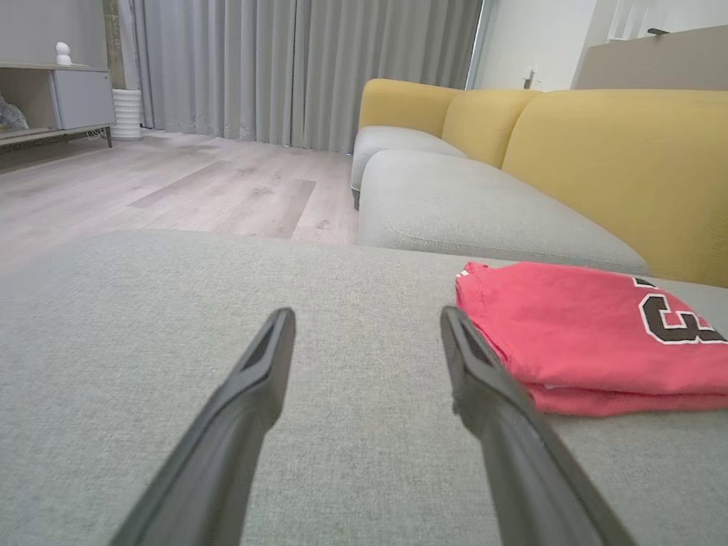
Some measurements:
| point-to-point distance pixel (345,462)–pixel (717,424) (centimeters) | 26 |
| distance from camera to pixel (717,424) (centimeters) | 24 |
| pixel (512,58) distance from lens (centimeters) | 242 |
| closest between pixel (261,64) and pixel (388,437) | pixel (388,437) |
| farther one between pixel (530,45) and pixel (358,54) | pixel (358,54) |
| depth reading for pixel (345,462) (centimeters) | 19 |
| dist pixel (512,58) to pixel (358,54) (centimeters) | 143 |
